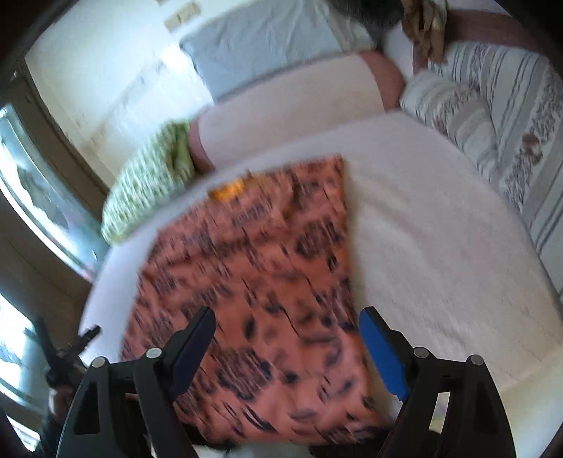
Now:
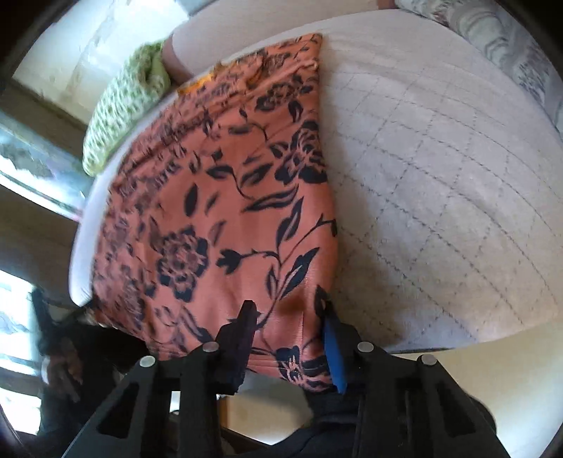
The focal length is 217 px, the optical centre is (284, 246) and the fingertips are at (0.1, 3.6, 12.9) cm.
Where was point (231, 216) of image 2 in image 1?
[289, 348]
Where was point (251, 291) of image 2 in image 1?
[307, 399]
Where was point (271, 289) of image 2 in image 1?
[323, 398]
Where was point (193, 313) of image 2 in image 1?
[254, 410]
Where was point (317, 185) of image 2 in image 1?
[352, 333]
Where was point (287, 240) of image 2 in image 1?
[333, 368]
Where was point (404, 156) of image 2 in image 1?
[410, 308]
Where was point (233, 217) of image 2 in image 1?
[291, 349]
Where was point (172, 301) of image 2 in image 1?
[234, 400]
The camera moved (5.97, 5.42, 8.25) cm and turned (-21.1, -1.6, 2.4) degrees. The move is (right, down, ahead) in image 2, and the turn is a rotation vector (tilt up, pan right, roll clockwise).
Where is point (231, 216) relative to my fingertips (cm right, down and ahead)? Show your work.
Same point in image 1: (289, 348)
Lens distortion: small
Without the rotation = (289, 348) rotated by (21.1, 1.6, -2.4) degrees = (297, 261)
Shift in x = 297 - 231 = 66 px
Pixels from centre = 297 - 284 = 13 px
Depth = (focal length * move right - pixels from centre * move ahead) / shift = (217 * 5.97 - 13 * 8.25) / 66 = (1295.49 - 107.25) / 66 = 1188.24 / 66 = 18.0 cm
Right of the camera = (x - centre x) * depth / focal length = (231 - 284) * 18.0 / 217 = -4.4 cm
Down from the camera = (y - centre y) * depth / focal length = (216 - 246) * 18.0 / 217 = -2.5 cm
Offset = (right, down, depth) - fingertips = (-4.4, -2.5, 18.0) - (0.1, 3.6, 12.9) = (-4.5, -6.1, 5.1) cm
Between the fingers? no
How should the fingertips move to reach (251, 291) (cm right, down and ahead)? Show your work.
Same point in image 1: (307, 399)
Lens distortion: too large to triangulate
Estimated depth ~ 14.2 cm
Right of the camera ~ -2.2 cm
Down from the camera ~ 3.1 cm
Offset = (right, down, depth) - fingertips = (-2.2, 3.1, 14.2) - (0.1, 3.6, 12.9) = (-2.3, -0.5, 1.3) cm
Between the fingers? maybe
